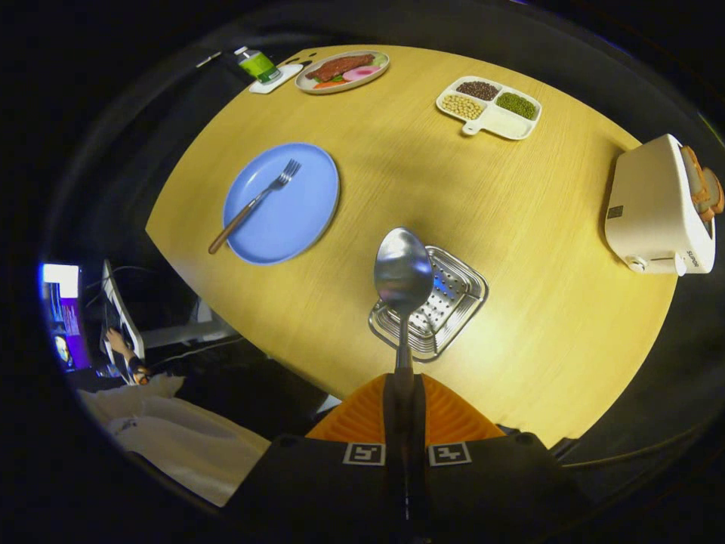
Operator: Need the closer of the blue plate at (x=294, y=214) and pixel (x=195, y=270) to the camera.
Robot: the blue plate at (x=294, y=214)
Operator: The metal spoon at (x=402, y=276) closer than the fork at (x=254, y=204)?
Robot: yes
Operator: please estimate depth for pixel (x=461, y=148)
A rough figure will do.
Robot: 0.29 metres
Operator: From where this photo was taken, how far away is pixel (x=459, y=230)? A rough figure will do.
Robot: 0.28 metres
